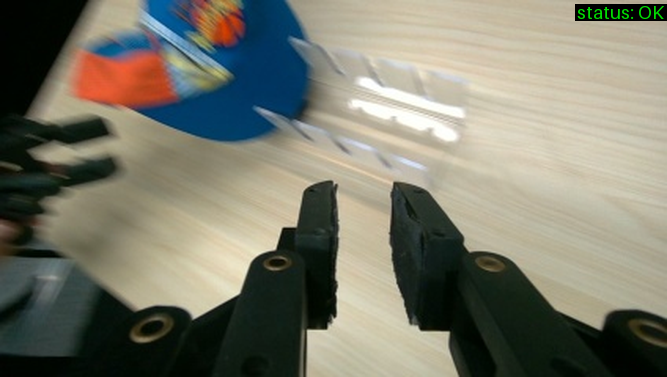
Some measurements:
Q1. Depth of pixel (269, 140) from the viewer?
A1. Around 37 centimeters

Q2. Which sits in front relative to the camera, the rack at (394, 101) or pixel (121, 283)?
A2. The rack at (394, 101)

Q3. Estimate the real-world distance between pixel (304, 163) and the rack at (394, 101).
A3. Around 11 centimeters

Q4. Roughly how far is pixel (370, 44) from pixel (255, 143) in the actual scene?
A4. Around 16 centimeters

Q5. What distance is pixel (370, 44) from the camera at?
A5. Around 35 centimeters

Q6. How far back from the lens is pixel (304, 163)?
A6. Around 34 centimeters

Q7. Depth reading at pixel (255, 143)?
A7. Around 37 centimeters

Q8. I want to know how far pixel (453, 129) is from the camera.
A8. Around 30 centimeters

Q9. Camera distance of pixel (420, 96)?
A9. Around 31 centimeters

